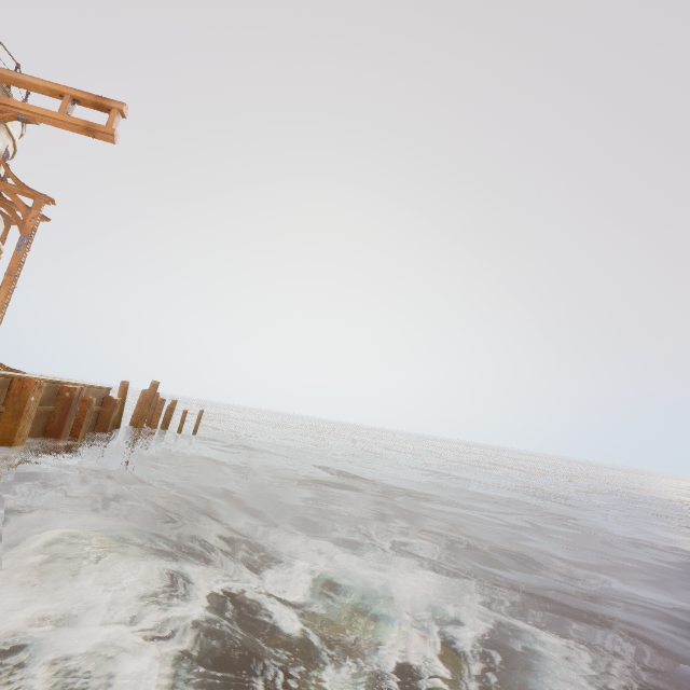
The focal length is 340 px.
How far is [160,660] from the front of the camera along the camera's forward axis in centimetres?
296

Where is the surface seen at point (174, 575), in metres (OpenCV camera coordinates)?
(-2.49, 3.36, 5.04)

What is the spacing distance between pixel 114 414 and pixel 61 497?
162 inches

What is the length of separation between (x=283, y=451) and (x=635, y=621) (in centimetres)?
1930

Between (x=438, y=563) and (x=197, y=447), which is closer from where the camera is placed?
(x=438, y=563)

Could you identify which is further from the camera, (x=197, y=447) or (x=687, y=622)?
(x=197, y=447)

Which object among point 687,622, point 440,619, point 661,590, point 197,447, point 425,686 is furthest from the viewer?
point 197,447

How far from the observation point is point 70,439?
9.27 m

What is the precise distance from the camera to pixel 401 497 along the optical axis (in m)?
13.5

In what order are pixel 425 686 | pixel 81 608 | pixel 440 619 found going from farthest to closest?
1. pixel 440 619
2. pixel 81 608
3. pixel 425 686

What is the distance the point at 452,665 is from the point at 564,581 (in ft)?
16.7

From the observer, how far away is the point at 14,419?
6.92 metres

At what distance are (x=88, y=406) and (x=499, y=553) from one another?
1142cm

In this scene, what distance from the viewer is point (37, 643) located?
2.69 meters

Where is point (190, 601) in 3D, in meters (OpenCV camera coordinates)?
(-1.96, 3.25, 4.38)

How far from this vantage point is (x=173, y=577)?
15.1 ft

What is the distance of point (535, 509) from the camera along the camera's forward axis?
15.6 metres

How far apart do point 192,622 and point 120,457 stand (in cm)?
1065

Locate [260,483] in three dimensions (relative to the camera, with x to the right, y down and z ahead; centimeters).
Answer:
(-295, 482, 1201)

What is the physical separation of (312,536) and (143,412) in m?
8.31

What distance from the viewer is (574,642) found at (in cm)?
493

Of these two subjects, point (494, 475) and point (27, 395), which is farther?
point (494, 475)

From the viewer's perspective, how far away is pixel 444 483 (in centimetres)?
1947
